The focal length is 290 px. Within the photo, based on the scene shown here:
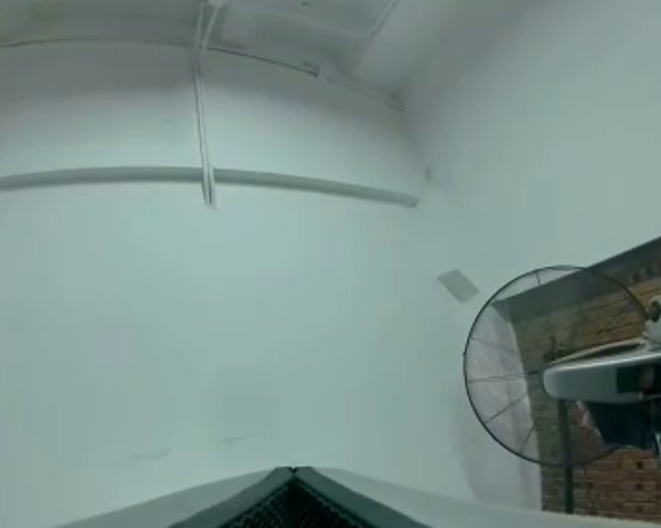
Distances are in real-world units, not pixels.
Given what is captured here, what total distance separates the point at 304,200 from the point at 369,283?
1.712 feet

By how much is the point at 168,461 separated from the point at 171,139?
1.342 meters

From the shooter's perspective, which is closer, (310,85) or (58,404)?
(58,404)

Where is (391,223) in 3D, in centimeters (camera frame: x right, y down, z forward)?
(34.9, -23.6, 171.1)

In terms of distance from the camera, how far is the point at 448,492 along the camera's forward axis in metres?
1.158

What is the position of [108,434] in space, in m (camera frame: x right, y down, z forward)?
(-0.707, 0.525, 0.654)

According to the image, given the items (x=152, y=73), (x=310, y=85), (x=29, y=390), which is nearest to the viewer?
(x=29, y=390)

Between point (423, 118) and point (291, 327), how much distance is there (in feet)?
6.052

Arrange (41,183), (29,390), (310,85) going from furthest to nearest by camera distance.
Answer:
1. (310,85)
2. (41,183)
3. (29,390)

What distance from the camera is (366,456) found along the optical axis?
1.044 meters

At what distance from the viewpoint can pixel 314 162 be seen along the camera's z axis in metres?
1.532

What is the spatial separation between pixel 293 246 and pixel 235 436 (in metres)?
0.834

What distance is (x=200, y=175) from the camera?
1.215m

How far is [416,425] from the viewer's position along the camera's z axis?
4.023ft

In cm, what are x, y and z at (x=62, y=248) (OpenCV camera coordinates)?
(-98.2, -10.7, 82.7)

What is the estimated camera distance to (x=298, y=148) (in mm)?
1528

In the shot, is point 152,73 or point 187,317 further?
point 152,73

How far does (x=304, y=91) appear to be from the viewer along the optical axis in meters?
1.798

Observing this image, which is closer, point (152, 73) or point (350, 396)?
point (350, 396)

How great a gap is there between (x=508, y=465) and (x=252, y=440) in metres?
1.539

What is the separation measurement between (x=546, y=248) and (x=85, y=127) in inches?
89.32

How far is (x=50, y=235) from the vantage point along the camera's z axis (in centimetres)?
82.2

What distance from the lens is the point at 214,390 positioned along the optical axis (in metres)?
0.889
